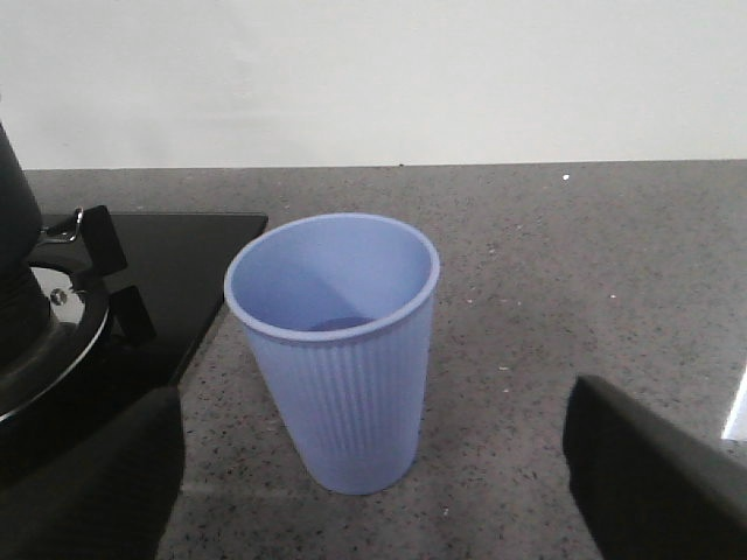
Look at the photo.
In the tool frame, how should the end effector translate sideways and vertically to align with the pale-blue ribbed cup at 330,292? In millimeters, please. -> 21 to the left, 35 down
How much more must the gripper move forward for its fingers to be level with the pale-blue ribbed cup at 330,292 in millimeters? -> 151
